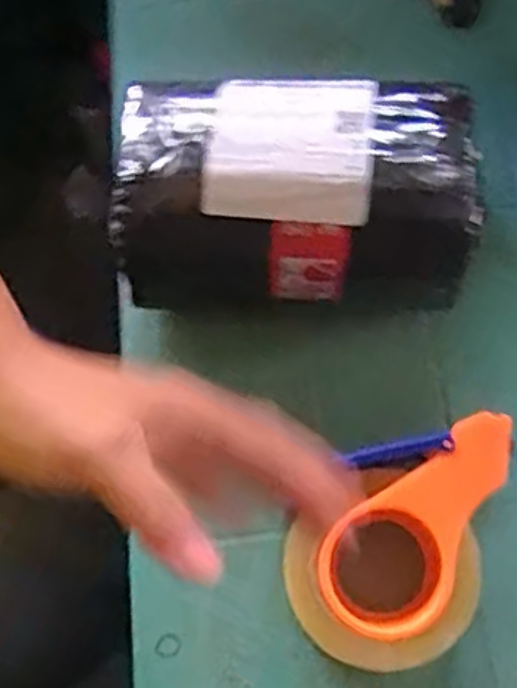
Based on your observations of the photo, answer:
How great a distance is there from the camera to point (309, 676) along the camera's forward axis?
53.3 centimetres

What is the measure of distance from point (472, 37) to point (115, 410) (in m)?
0.501

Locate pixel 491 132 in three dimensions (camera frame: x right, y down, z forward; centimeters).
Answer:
(17.2, -15.6, 60.8)

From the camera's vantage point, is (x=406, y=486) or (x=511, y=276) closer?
(x=406, y=486)

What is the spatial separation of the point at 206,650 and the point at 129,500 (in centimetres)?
28.5

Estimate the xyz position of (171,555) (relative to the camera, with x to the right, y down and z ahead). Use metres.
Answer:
(-0.029, 0.071, 0.291)

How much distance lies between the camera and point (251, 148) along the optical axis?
52.8 cm

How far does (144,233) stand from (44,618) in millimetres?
679

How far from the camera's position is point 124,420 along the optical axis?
313mm

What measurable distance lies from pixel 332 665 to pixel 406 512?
0.363 ft

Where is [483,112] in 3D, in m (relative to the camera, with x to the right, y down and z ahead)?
(0.170, -0.175, 0.619)

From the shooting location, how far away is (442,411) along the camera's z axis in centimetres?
59.9

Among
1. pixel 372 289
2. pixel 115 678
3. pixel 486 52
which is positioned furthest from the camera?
pixel 115 678

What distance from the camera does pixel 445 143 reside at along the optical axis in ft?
1.707

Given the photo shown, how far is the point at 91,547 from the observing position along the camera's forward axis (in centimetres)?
104.0

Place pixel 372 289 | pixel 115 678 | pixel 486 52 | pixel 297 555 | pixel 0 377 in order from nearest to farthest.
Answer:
pixel 0 377 < pixel 297 555 < pixel 372 289 < pixel 486 52 < pixel 115 678

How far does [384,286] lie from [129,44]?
11.57 inches

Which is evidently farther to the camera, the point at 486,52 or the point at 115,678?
the point at 115,678

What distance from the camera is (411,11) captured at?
688mm

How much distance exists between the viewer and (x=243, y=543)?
558 millimetres

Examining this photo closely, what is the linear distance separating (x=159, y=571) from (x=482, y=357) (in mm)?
258

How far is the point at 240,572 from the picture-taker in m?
0.553
